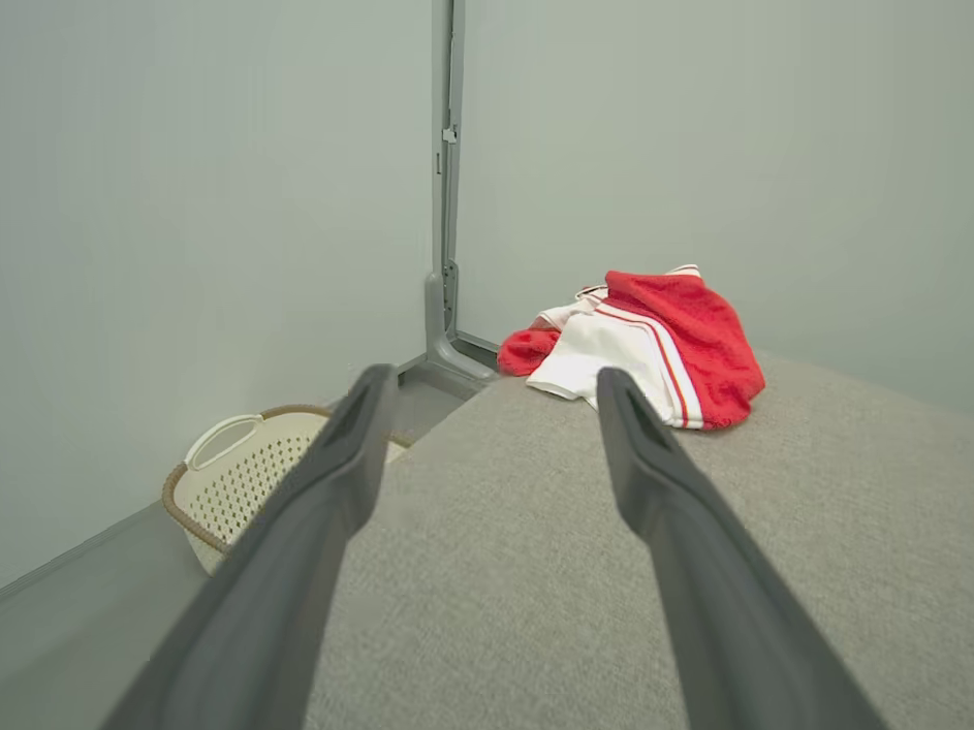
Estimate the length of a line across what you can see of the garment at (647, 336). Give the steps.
Physical size ~ 19.4 cm
Edges: (547, 310), (759, 365)
Size in pixels = sqrt((759 - 547)**2 + (365 - 310)**2) = 219 px
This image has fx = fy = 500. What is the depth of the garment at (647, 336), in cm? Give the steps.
Distance = focal length * physical size / size in pixels = 500 * 19.4 / 219 = 44.3 cm
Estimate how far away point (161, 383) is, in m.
0.61
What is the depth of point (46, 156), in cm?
45.8
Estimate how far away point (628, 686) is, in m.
0.22
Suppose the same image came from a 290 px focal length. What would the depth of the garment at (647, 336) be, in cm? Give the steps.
Distance = focal length * physical size / size in pixels = 290 * 19.4 / 219 = 25.7 cm
